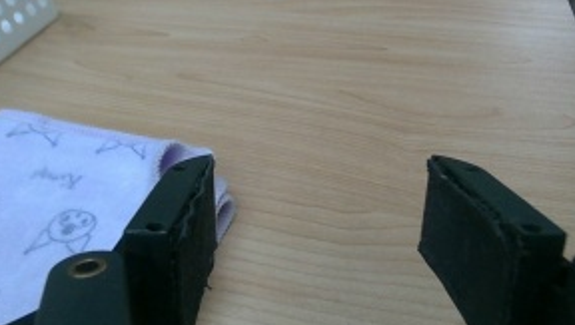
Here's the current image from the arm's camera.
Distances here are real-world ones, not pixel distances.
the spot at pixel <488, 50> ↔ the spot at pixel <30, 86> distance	0.33 meters.
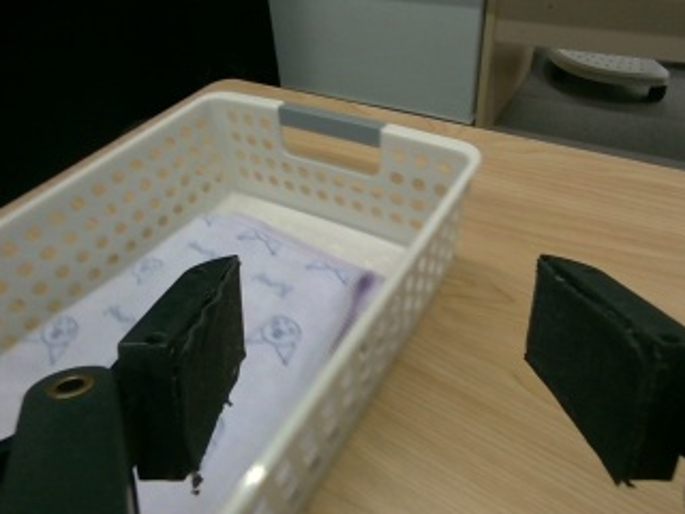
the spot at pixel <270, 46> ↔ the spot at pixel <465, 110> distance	0.62 meters.
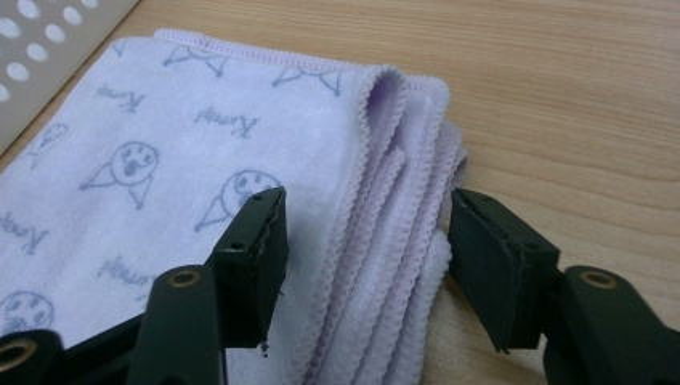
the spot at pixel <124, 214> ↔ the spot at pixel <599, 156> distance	0.16 meters.
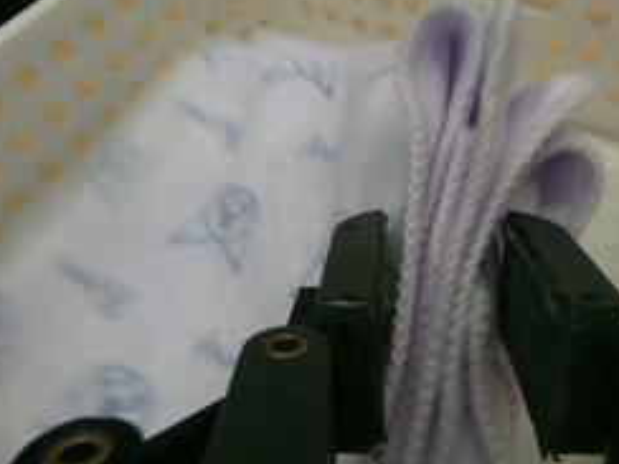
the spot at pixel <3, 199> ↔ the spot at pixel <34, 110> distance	0.03 meters.
